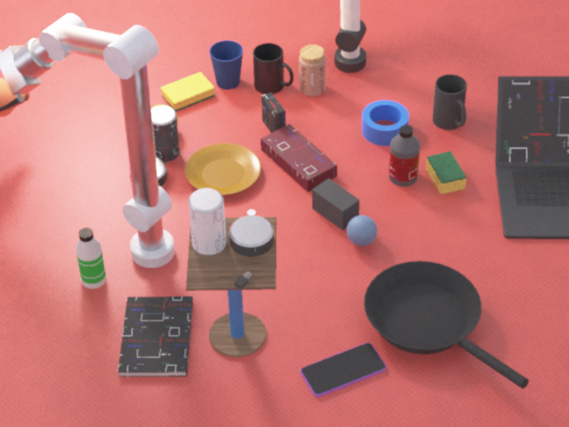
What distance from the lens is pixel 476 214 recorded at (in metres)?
2.954

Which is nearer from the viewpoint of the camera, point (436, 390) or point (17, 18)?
point (436, 390)

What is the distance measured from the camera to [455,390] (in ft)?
8.561

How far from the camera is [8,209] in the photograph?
2.991 meters

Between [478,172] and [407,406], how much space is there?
0.693 m

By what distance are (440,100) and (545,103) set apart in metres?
0.246

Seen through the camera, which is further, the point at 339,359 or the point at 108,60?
the point at 339,359

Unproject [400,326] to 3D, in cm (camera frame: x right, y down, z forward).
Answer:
(23.8, 23.1, 272.4)

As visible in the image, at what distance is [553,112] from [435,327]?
62.7 centimetres

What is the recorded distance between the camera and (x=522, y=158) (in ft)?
9.977

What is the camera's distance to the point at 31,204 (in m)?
3.002

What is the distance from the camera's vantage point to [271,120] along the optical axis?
3.124 meters

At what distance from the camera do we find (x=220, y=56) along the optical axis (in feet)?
10.750

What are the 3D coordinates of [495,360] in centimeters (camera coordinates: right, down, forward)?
(41.1, 28.6, 258.3)

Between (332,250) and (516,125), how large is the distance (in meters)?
0.529

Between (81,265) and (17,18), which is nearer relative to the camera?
(81,265)

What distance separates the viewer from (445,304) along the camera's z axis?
2.763 metres
